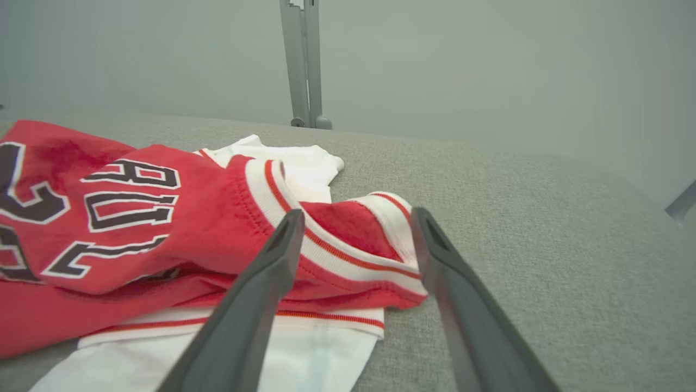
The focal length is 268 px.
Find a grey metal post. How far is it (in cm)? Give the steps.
Pixel: (304, 63)
Edge pixels: (286, 66), (321, 63)
Size in the image = √((321 - 286)² + (66 - 63)²) = 35 px
Physical size ≈ 7.4 cm
Distance from the camera = focal length · physical size / size in the image = 268 · 7.4 / 35 = 56.7 cm
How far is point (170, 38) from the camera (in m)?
0.550
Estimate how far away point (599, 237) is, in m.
0.219
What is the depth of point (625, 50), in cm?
42.5
